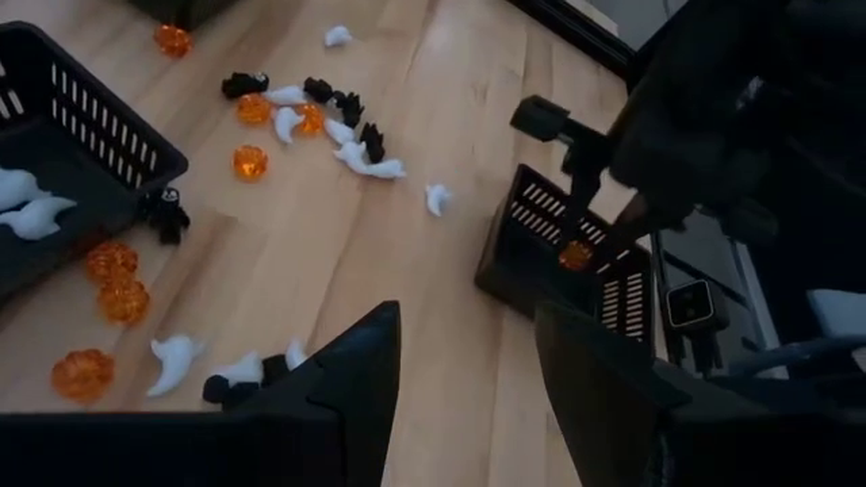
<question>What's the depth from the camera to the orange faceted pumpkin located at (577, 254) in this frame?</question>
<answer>About 35.3 centimeters from the camera.</answer>
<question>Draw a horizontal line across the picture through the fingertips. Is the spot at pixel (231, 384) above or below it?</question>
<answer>In the picture, the spot at pixel (231, 384) is below the fingertips.</answer>
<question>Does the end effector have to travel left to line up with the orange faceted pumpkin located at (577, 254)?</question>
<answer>No.</answer>
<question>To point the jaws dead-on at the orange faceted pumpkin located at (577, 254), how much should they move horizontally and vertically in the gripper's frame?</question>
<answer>It's 10.2 centimeters right and 7.0 centimeters down.</answer>
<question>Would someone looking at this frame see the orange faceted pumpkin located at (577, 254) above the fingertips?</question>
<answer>Yes.</answer>
